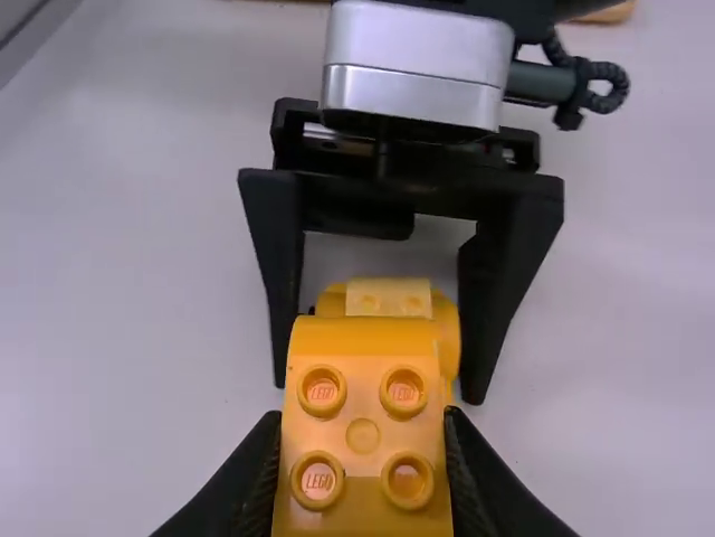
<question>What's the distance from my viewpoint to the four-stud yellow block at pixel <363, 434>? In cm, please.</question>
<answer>9.1</answer>
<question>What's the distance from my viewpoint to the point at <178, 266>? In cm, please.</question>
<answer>21.4</answer>
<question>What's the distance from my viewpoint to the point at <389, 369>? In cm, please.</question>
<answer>9.5</answer>
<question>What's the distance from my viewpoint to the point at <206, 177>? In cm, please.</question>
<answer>24.9</answer>
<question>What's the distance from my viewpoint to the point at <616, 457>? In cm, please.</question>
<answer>17.0</answer>
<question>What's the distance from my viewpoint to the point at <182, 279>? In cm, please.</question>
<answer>21.0</answer>
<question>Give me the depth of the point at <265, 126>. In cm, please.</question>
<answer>27.5</answer>
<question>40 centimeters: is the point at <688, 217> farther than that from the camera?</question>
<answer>No</answer>
